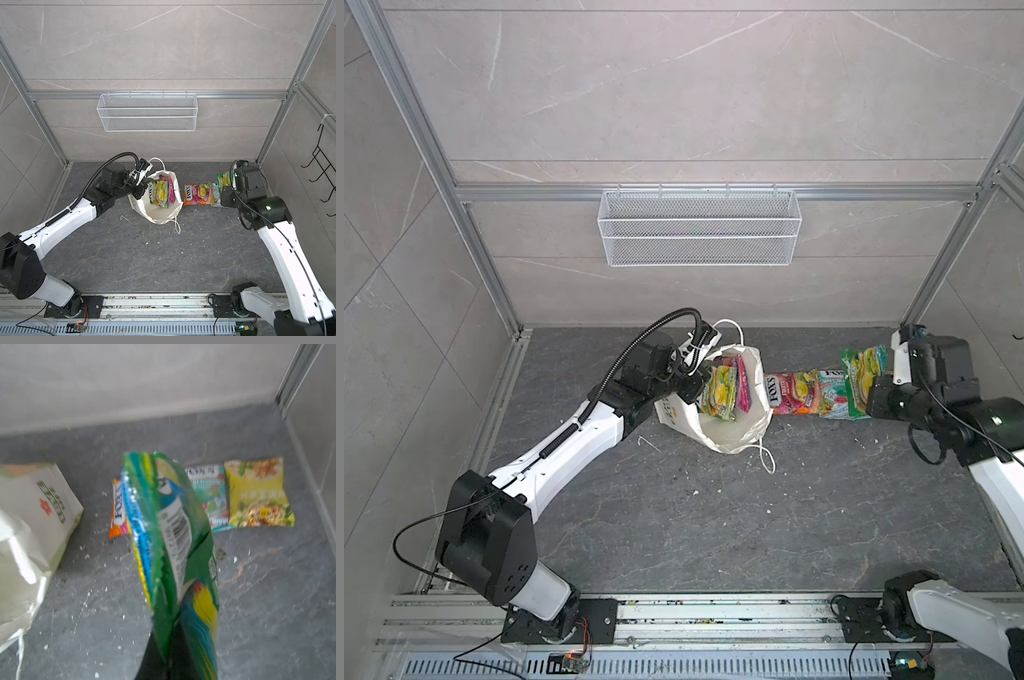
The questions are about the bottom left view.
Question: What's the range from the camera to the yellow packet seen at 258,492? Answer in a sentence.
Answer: Judging by eye, the yellow packet seen at 258,492 is 37.7 cm from the camera.

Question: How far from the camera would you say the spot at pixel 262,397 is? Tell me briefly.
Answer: The depth of the spot at pixel 262,397 is 52.6 cm.

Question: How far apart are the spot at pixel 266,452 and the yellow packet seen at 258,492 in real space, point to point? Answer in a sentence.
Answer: The Euclidean distance from the spot at pixel 266,452 to the yellow packet seen at 258,492 measures 14.3 cm.

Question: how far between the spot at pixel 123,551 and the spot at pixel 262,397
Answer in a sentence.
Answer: The distance of the spot at pixel 123,551 from the spot at pixel 262,397 is about 53.9 cm.

